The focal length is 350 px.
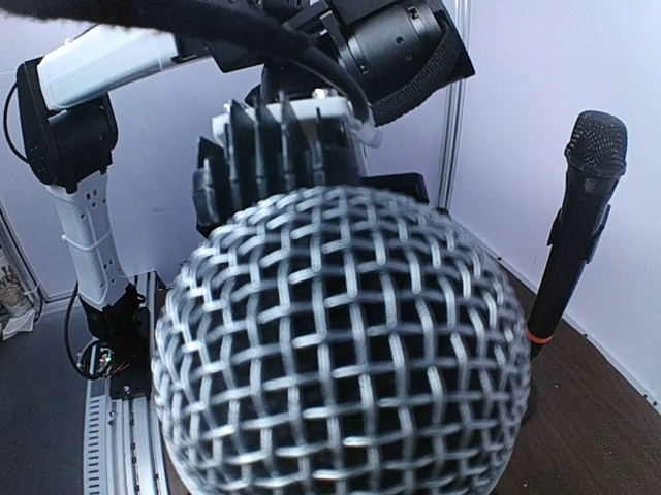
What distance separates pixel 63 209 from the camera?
30.3 centimetres

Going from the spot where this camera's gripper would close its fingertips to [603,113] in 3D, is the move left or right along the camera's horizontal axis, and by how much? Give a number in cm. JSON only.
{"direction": "right", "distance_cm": 18.4}

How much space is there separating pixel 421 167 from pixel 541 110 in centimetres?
33.7

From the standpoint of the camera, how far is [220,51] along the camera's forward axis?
0.161m

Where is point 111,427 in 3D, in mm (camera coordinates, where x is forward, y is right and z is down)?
(388, -325, 264)

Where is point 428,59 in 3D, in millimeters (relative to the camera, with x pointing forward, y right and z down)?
(146, 44, -88)

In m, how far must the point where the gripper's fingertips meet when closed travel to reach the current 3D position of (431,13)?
0.172

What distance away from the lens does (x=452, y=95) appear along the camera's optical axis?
2.405ft

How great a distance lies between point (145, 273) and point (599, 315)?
0.924 m

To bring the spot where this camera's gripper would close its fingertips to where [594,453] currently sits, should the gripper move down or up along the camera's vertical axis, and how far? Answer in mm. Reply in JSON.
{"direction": "down", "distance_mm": 239}

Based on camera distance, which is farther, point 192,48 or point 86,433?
point 86,433

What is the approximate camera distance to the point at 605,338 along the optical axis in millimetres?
503

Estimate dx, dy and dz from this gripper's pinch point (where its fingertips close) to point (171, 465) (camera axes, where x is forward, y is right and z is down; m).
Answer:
(0.266, -0.214, 0.232)

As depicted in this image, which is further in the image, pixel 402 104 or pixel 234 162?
pixel 402 104

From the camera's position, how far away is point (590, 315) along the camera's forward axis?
1.753 ft

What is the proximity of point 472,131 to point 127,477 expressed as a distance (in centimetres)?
91.5

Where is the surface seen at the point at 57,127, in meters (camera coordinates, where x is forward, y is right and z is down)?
(0.241, -0.258, -0.109)

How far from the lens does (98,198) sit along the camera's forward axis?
325mm

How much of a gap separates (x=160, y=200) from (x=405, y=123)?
547 millimetres

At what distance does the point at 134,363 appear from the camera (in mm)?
480

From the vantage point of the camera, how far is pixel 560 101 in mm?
501

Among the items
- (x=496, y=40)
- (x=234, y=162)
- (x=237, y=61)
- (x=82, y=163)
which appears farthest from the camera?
(x=496, y=40)

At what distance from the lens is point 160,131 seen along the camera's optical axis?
1.838 ft

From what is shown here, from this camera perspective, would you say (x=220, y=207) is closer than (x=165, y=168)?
Yes

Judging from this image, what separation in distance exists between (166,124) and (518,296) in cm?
74.2

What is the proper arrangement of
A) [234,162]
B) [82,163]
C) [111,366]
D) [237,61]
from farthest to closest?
[111,366], [82,163], [237,61], [234,162]

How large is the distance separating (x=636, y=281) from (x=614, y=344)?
13.6 centimetres
